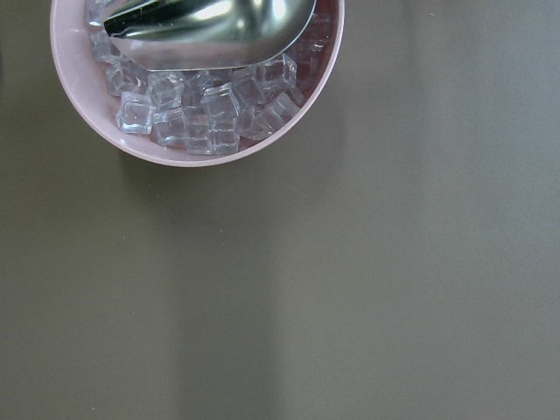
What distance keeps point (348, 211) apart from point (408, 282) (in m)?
0.078

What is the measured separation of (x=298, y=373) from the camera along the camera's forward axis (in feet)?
1.155

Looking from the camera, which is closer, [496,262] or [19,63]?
[496,262]

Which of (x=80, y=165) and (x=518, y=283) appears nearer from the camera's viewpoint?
(x=518, y=283)

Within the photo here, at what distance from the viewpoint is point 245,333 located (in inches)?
14.06

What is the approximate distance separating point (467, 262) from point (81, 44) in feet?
1.148

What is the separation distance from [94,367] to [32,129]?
22.8 centimetres

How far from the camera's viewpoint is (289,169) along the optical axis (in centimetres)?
35.6

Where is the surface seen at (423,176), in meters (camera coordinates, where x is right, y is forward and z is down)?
(0.122, 0.345, -0.028)

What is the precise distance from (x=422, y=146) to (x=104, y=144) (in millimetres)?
285

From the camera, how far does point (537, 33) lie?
1.113ft

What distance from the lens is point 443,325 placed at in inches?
13.44

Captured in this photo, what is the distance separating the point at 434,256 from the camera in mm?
343

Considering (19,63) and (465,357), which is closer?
(465,357)

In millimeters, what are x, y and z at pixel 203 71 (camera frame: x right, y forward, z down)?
(-57, 298, -101)

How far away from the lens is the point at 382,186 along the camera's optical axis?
0.348 meters

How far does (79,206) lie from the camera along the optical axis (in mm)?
374

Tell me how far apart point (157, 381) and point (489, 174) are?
13.42 inches

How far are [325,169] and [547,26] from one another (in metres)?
0.220

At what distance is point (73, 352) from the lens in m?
0.371

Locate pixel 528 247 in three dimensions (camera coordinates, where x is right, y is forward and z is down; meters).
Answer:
(0.206, 0.336, 0.032)
